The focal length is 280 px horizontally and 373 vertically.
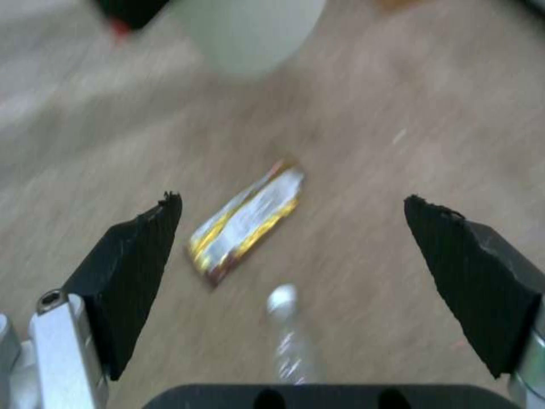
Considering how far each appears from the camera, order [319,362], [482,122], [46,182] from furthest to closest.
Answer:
1. [482,122]
2. [46,182]
3. [319,362]

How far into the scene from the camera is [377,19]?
0.687 meters

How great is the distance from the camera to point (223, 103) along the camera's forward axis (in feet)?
1.791

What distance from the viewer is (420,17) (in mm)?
697

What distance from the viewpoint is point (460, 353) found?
14.83 inches

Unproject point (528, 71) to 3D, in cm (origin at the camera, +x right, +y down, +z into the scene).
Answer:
(58.1, -23.0, 62.7)

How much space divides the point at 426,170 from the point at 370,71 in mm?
213

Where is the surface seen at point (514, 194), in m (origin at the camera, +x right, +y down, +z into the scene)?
(0.430, -0.015, 0.488)

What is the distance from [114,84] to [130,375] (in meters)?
0.427

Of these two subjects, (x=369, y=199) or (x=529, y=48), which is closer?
(x=369, y=199)

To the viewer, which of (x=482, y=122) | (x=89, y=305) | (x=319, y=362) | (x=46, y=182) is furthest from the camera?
(x=482, y=122)

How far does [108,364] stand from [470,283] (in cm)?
11.1

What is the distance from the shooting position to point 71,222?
429mm

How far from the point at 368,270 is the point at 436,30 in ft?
1.773

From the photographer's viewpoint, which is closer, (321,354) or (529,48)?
(321,354)

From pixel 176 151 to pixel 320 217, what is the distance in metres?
0.270

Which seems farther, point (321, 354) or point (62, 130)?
point (62, 130)

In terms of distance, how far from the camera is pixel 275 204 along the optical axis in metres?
0.440

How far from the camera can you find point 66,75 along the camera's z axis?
560 millimetres

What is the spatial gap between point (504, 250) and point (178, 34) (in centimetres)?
68.7

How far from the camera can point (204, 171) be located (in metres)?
0.479

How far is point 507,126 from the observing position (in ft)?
1.820

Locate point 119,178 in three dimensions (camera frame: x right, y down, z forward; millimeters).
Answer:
(-263, -36, 466)
